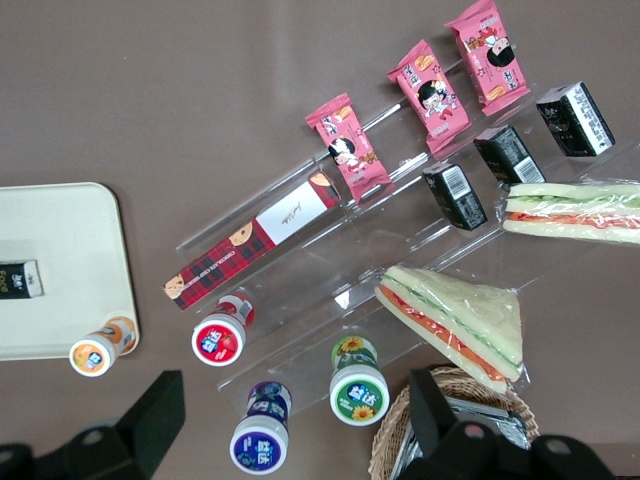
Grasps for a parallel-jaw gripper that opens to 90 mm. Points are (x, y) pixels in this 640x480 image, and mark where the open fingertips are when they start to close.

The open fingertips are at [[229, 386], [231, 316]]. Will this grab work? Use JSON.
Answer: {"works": false, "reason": "finger_hits_object"}

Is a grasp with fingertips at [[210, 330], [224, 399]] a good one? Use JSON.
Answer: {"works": false, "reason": "finger_hits_object"}

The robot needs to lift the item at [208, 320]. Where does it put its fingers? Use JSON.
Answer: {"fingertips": [[195, 313], [253, 347]]}

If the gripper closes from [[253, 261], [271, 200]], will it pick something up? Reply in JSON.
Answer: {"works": false, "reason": "too_narrow"}

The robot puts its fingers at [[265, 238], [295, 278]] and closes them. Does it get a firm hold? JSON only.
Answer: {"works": false, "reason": "finger_hits_object"}

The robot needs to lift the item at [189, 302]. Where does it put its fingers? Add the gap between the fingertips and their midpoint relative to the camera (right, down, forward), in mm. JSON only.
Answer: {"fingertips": [[238, 217], [269, 258]], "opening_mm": 63, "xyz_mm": [-86, -3, 476]}

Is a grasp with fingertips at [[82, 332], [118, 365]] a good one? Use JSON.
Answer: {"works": true}

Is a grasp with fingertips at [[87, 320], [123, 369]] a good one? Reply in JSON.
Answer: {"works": true}

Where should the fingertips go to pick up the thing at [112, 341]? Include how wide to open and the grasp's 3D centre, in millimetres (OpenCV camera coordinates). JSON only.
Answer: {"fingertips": [[84, 327], [122, 365]], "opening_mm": 76, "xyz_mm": [-312, 150, 539]}

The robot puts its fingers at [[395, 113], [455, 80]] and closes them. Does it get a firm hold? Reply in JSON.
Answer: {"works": true}

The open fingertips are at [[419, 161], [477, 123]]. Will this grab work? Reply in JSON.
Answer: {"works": false, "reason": "off_balance"}

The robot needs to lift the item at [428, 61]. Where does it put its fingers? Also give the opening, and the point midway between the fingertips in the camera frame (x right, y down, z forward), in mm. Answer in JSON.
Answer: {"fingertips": [[397, 113], [453, 83]], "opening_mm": 77, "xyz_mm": [127, -178, 481]}

